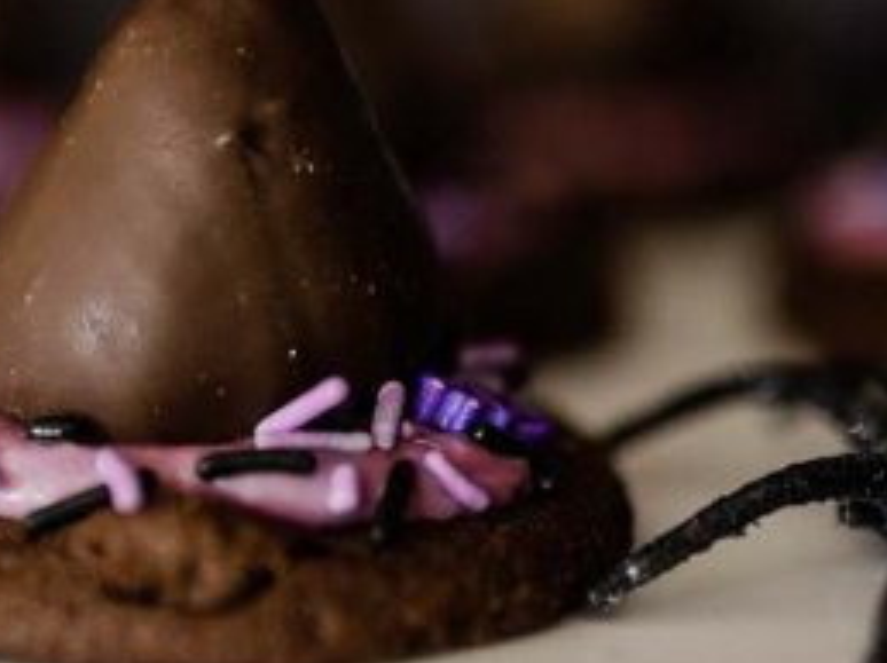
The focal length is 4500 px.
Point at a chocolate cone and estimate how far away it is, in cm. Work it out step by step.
Position in the image: (201, 221)
Opposite edges: (97, 420), (318, 8)
Size in the image = √((318 − 97)² + (420 − 8)²) = 468 px
True size ≈ 2.4 cm
Depth = focal length × true size / size in the image = 4500 × 2.4 / 468 = 23.1 cm
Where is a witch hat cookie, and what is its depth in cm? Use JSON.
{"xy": [211, 376], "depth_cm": 22.5}
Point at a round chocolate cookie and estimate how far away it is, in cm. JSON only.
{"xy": [190, 571], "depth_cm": 21.9}
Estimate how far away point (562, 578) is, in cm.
22.5
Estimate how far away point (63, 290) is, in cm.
22.8
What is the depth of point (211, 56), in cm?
22.7
